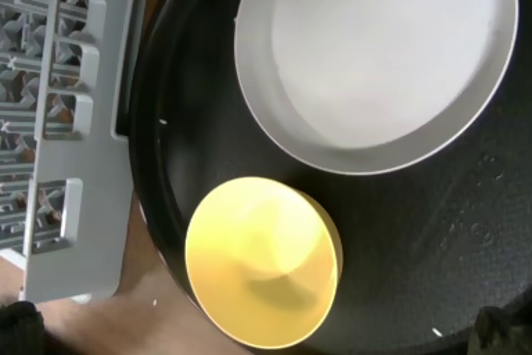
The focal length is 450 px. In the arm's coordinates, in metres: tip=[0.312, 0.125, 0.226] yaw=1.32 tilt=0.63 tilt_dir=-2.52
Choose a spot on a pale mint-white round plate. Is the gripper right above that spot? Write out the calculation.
Pale mint-white round plate: at (377, 39)
Where the gripper would land: (427, 204)
Gap right in the image ≈ -0.034 m
Gap up in the image ≈ 0.112 m
Image right, in the arm's axes = (cos(yaw), sin(yaw)) = (cos(1.32), sin(1.32)) = (0.248, 0.969)
Image up, in the arm's axes = (-sin(yaw), cos(yaw)) = (-0.969, 0.248)
Move = gap right × image right + gap up × image up = -0.034 × (0.248, 0.969) + 0.112 × (-0.969, 0.248) = (-0.117, -0.005) m
Goal = tip + move = (0.312, 0.125) + (-0.117, -0.005) = (0.195, 0.120) m
Length of the move = √((-0.117)² + (-0.005)²) = 0.117 m
Lined up (within 0.02 m)? 0.117 ≥ 0.02, so no
